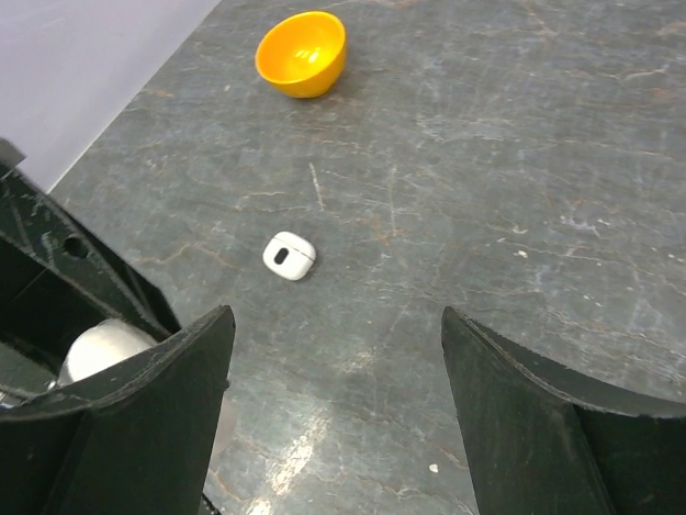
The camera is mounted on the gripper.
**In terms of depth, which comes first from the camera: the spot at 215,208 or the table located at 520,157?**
table located at 520,157

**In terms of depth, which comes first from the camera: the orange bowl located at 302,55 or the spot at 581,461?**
spot at 581,461

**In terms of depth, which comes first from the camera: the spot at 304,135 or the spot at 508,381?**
spot at 508,381

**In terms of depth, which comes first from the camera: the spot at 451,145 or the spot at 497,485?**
spot at 497,485

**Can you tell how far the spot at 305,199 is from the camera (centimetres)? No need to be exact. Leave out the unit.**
49

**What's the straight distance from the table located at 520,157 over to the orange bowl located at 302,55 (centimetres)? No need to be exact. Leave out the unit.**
30

